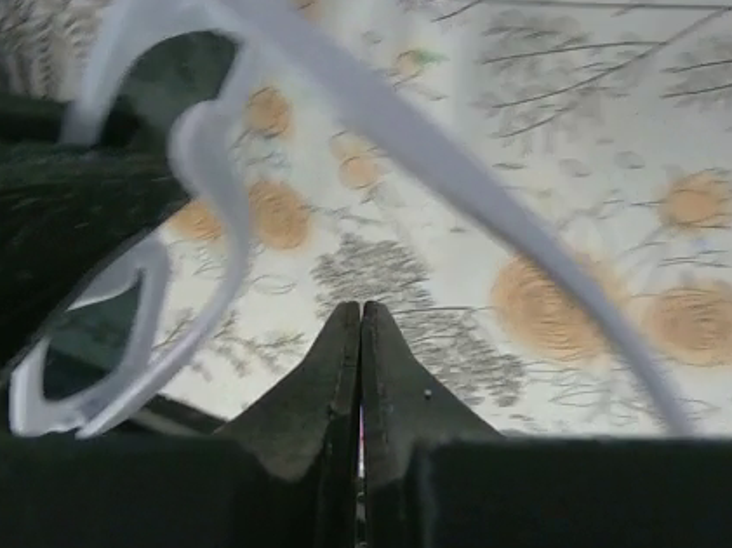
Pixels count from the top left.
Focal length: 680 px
I'm aiming for the cloth at column 651, row 7: left or right from here?
right

Along the approach vector, what's the offset from the TCP to the cloth at column 651, row 7?
71 mm

